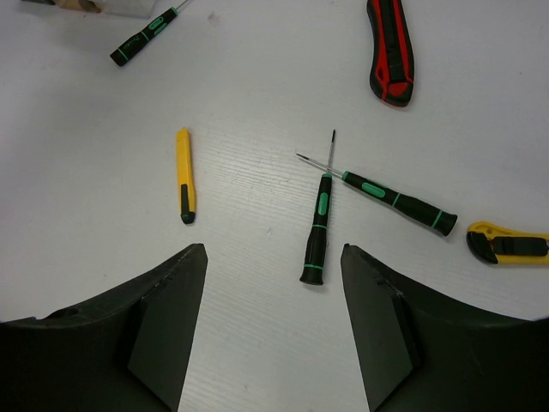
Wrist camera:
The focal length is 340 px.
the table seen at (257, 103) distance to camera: 35 cm.
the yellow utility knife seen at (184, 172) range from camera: 33 cm.
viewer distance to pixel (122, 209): 34 cm.
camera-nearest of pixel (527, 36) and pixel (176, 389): Pixel (176, 389).
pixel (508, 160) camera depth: 28 cm.
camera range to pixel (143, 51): 41 cm.
